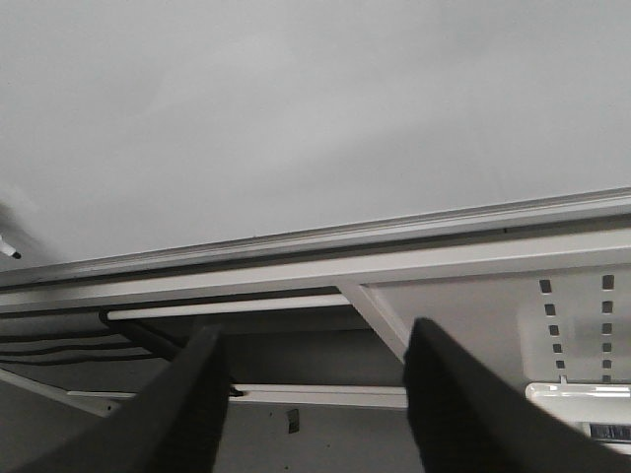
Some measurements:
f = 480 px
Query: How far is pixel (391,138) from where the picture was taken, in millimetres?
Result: around 250 mm
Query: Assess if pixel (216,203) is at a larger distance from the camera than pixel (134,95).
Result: yes
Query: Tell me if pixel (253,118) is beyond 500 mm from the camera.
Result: no
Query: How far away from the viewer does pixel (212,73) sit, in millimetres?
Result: around 231 mm
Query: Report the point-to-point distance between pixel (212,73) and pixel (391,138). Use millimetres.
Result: around 94 mm
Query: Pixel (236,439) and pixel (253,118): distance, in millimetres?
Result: around 1197 mm
